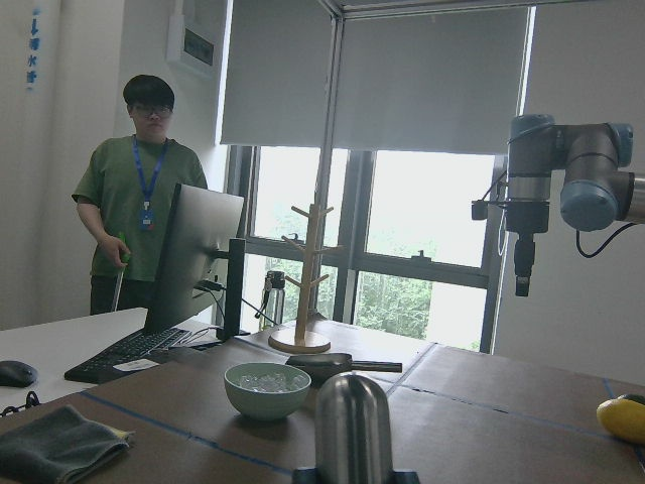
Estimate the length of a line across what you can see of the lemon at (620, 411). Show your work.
Actual span ≈ 6.3 cm
Endpoints: (620, 397), (620, 438)
Apparent span = 438 − 397 = 41 px
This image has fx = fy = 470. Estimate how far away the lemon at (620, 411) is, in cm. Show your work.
Depth = focal length × actual span ÷ apparent span = 470 × 6.3 ÷ 41 = 72.2 cm
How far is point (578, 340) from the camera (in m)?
2.018
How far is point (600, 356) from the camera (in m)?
1.983
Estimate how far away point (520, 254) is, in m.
0.814
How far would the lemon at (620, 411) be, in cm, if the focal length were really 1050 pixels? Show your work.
Depth = focal length × actual span ÷ apparent span = 1050 × 6.3 ÷ 41 = 161.3 cm
